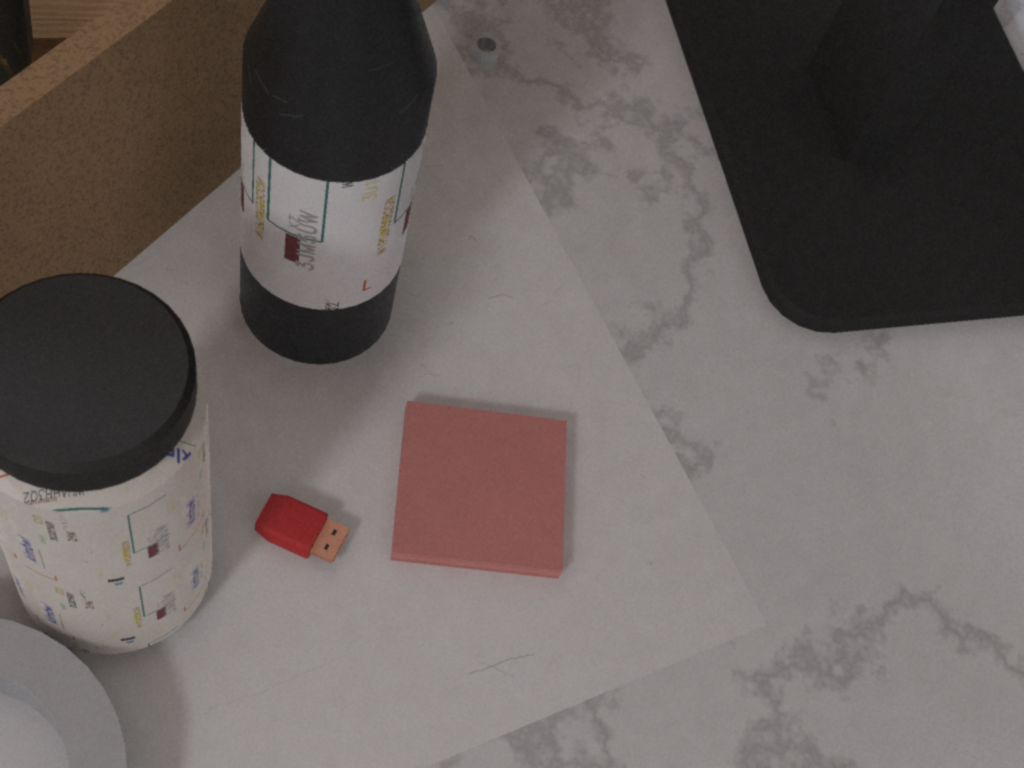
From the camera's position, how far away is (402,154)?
42.9 cm

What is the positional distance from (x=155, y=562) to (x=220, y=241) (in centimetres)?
18.3

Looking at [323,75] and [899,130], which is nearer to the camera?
[323,75]

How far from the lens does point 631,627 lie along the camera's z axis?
49.6 cm

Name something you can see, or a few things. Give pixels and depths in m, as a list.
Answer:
- plug (300, 528): 0.481 m

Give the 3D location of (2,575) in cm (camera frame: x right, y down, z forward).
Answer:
(-17.4, 6.5, 46.4)

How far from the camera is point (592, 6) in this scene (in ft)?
2.119

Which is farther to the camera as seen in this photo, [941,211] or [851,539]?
[941,211]

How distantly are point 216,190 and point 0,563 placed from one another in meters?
0.176

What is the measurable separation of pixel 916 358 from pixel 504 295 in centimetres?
17.8

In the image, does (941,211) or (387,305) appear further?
(941,211)

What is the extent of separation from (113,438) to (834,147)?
0.387 meters

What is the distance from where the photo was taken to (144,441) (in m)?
0.343

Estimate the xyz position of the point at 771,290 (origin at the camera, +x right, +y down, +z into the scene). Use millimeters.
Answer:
(109, -39, 573)

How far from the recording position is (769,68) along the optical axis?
633 mm

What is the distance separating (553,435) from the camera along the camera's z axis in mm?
520

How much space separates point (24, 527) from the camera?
366mm

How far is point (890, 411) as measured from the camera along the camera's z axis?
56.3 centimetres
